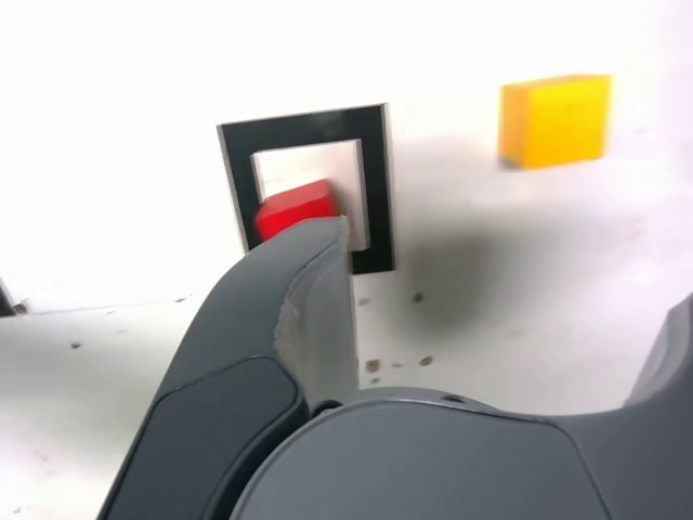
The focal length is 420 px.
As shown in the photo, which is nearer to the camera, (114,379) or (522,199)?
(522,199)

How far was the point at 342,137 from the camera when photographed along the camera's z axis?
247 millimetres

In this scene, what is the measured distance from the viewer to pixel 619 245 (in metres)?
0.28

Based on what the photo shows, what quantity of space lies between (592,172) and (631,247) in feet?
0.21

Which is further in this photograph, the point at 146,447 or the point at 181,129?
the point at 181,129

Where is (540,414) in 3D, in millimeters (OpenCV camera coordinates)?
(160, 125, 340)

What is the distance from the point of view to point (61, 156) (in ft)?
0.81

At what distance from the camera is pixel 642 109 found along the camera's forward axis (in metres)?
0.24

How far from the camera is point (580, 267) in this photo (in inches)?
11.22

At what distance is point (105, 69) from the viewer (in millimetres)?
230

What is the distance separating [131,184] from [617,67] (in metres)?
0.29

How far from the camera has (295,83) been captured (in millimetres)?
234

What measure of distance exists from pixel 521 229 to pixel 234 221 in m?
0.18

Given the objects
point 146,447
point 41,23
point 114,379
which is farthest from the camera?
point 114,379

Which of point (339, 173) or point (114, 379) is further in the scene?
point (114, 379)

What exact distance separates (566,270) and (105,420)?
1.204ft

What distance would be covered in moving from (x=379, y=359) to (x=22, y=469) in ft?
1.05

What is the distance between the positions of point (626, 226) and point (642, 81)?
3.48 inches

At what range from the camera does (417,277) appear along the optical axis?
0.29m

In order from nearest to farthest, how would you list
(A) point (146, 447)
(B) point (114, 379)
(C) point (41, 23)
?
(A) point (146, 447) → (C) point (41, 23) → (B) point (114, 379)

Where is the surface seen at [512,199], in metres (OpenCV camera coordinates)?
(0.106, -0.038, 0.264)

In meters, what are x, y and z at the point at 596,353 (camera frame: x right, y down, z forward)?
(0.190, 0.070, 0.316)

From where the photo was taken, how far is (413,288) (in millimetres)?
290
